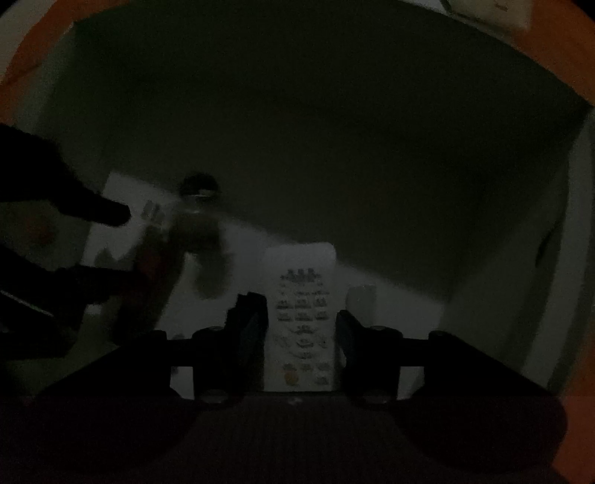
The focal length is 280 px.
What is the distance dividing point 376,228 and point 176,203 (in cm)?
15.4

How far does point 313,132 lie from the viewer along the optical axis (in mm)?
194

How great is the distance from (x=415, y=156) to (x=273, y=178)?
10.5 centimetres

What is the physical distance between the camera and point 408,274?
0.596 feet

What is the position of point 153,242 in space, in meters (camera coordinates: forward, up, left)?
(0.202, 0.011, 0.120)

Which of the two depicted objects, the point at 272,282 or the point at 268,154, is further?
the point at 268,154

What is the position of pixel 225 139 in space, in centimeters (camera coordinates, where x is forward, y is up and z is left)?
(20.3, 9.4, 6.2)

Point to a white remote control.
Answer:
[301,317]

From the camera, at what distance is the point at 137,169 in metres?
0.213

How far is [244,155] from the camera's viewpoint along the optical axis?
0.656 feet

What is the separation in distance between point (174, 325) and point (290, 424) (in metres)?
0.175

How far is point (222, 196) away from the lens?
201 mm

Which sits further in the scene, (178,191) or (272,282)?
(178,191)

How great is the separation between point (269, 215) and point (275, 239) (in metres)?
0.018

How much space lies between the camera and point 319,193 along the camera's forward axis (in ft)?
0.629

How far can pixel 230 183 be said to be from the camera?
0.201m

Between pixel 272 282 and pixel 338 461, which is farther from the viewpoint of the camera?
pixel 272 282

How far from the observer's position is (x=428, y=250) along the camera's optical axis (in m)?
0.180
